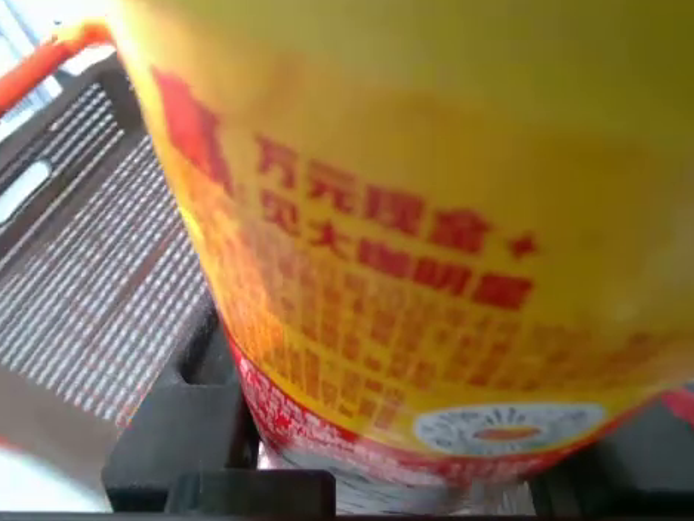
Input: Distance from the spot at pixel (133, 172) to the spot at pixel (114, 484)? [cm] Roughly is fine.
Output: 54
Input: If I'm looking through this camera, how far away is the spot at pixel (133, 172)? [cm] Roughly is fine.
Output: 55
Input: At what distance from the camera does the spot at pixel (0, 173) appear? [cm] Roughly is fine.
Output: 49
